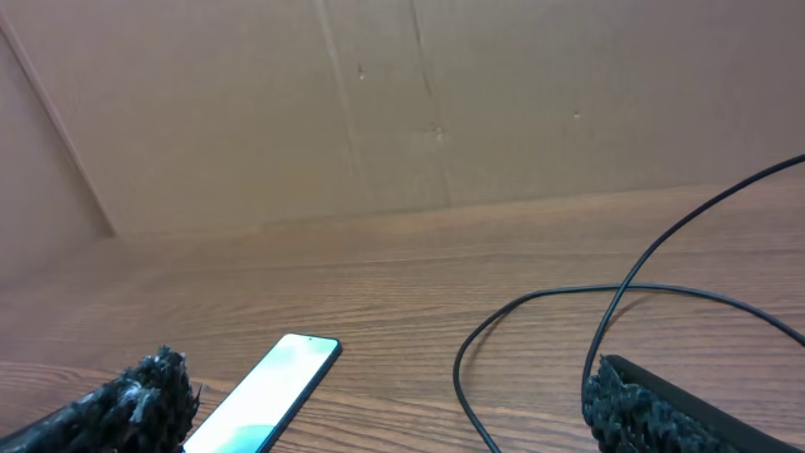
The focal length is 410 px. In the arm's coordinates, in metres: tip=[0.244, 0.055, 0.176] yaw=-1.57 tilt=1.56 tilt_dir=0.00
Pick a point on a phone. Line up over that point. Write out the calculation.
Phone: pixel (244, 425)
Where the gripper would land: below the image
Gap right in the image ≈ -0.175 m
Gap up in the image ≈ 0.161 m
Image right, in the arm's axes = (cos(yaw), sin(yaw)) = (cos(-1.57), sin(-1.57)) = (0.001, -1.000)
Image up, in the arm's axes = (-sin(yaw), cos(yaw)) = (1.000, 0.001)
Move = gap right · image right + gap up · image up = -0.175 · (0.001, -1.000) + 0.161 · (1.000, 0.001) = (0.161, 0.175) m
Target = tip + move = (0.244, 0.055) + (0.161, 0.175) = (0.405, 0.230) m
Distance to move = √(0.161² + 0.175²) = 0.238 m
Lined up already (within 0.02 m)? 0.238 ≥ 0.02, so no
